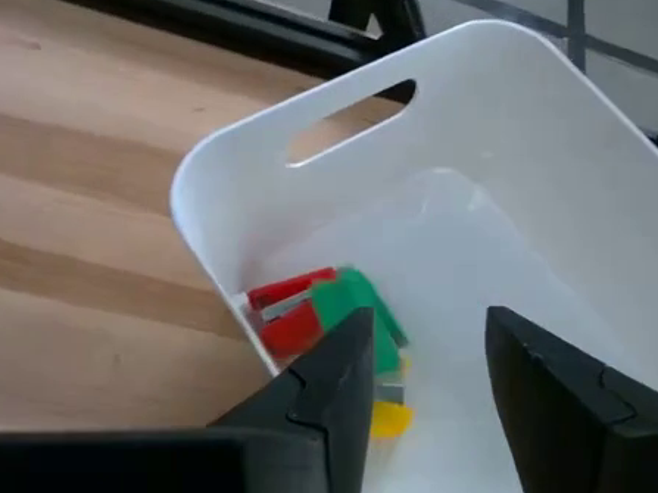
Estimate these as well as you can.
From the camera's point of view, which is nearer: the surface at (496,227) or the surface at (253,215)?
the surface at (253,215)
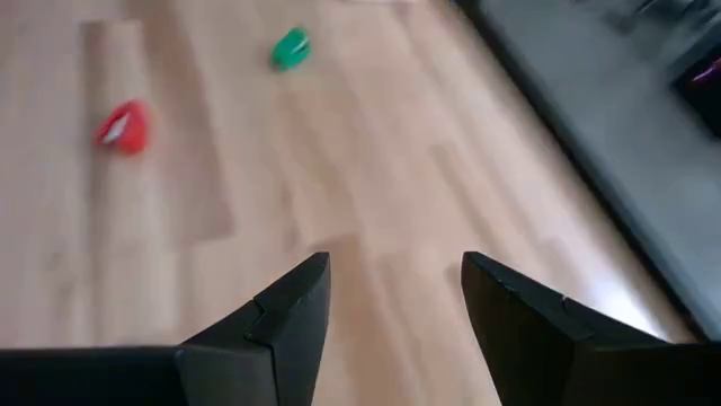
From the camera's point of view, which is nearer: the surface at (642,91) or the surface at (340,336)?
the surface at (340,336)
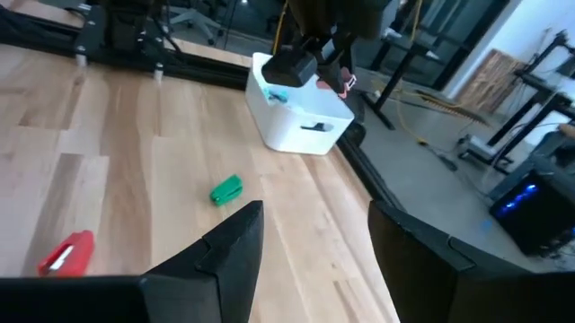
From the camera's point of view, which is nearer: the surface at (486,60) or the surface at (421,308)?
the surface at (421,308)
